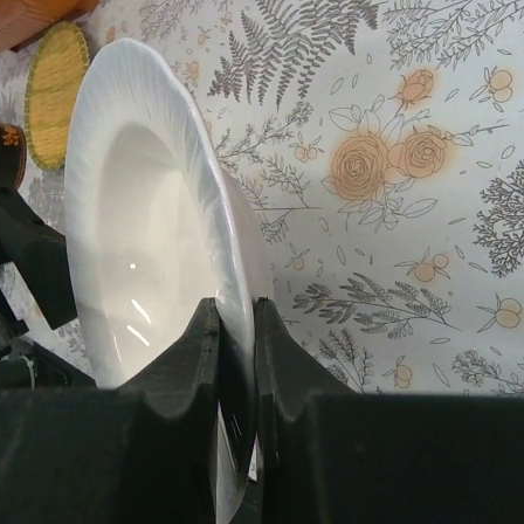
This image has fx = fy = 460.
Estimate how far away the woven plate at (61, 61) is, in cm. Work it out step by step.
Actual size ≈ 17.4 cm
Edges: (35, 162), (70, 23)
Apparent size = √((70 − 35)² + (162 − 23)²) = 143 px
Depth = focal length × actual size ÷ apparent size = 460 × 17.4 ÷ 143 = 56.0 cm
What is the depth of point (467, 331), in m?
0.242
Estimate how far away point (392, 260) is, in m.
0.272
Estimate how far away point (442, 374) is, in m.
0.250
